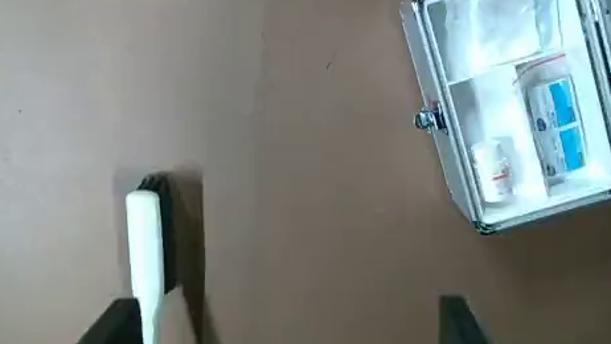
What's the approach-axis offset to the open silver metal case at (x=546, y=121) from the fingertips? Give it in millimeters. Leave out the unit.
361
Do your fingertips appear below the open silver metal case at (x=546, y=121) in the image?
yes
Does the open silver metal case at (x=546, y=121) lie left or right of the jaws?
right
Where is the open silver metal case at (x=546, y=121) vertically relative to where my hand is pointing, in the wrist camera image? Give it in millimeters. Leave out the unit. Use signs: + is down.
-15
